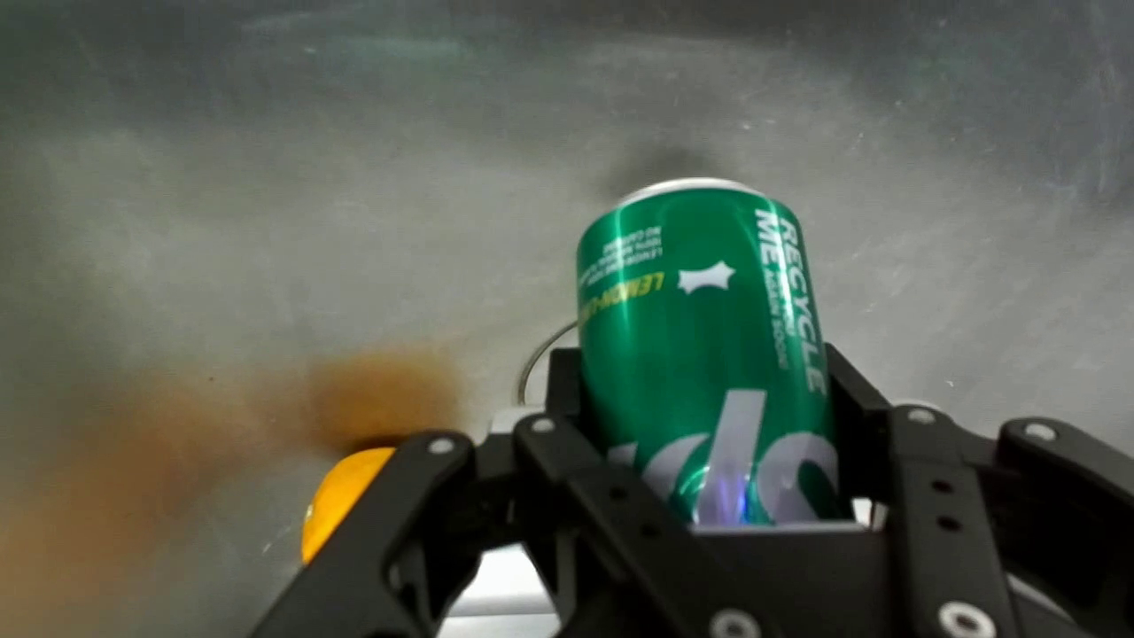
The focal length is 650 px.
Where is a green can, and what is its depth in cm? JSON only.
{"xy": [698, 320], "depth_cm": 13.2}
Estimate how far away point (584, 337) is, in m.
0.151
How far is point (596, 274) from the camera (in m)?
0.151
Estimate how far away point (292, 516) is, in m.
0.281
